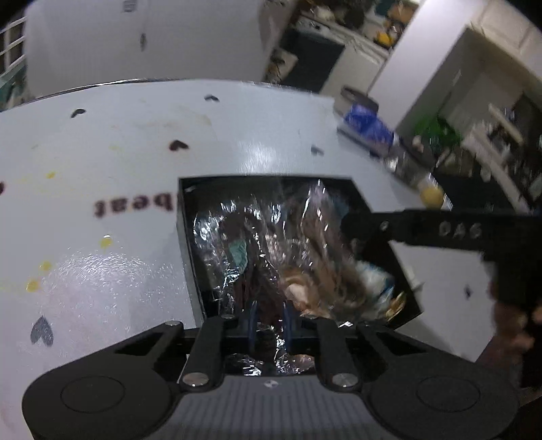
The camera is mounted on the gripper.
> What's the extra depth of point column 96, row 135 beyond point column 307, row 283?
0.065 m.
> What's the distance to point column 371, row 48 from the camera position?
1.483 m or so.
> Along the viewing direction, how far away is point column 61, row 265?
0.190 m.
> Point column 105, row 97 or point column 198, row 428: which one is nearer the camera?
Point column 198, row 428 is nearer.
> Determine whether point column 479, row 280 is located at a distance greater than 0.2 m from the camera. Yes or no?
Yes
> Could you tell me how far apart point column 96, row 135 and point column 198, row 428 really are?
0.403 m
